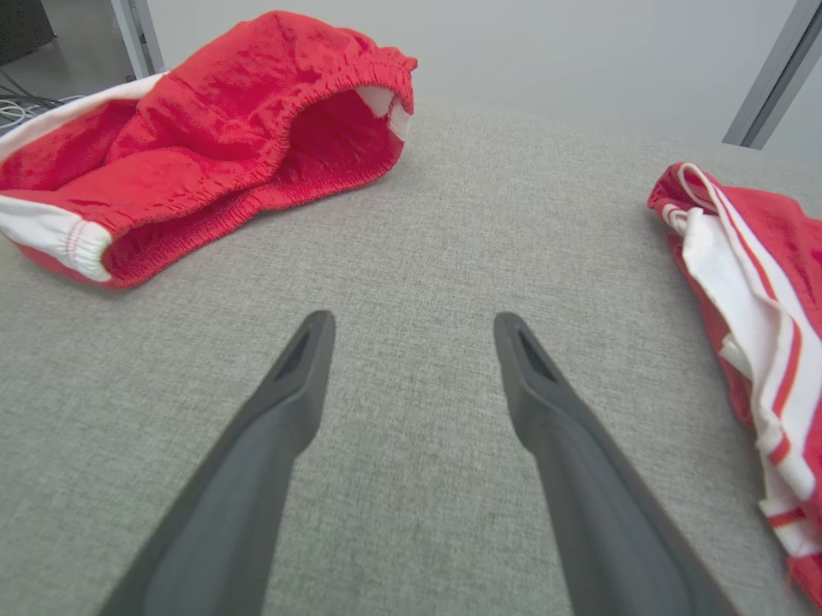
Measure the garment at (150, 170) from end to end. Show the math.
Real size ≈ 20.2 cm
Endpoints: (5, 234), (408, 57)
Apparent size = √((408 - 5)² + (234 - 57)²) = 440 px
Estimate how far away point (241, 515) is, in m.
0.06
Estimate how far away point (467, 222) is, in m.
0.23
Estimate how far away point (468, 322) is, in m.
0.18
